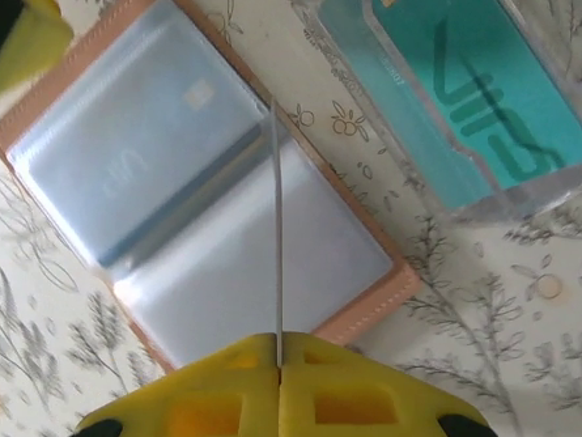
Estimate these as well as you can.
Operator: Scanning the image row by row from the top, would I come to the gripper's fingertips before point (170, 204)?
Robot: No.
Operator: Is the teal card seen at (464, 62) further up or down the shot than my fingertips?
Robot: Up.
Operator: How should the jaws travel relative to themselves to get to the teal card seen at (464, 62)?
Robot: 5.8 centimetres to the right, then 3.4 centimetres up, then 8.3 centimetres forward.
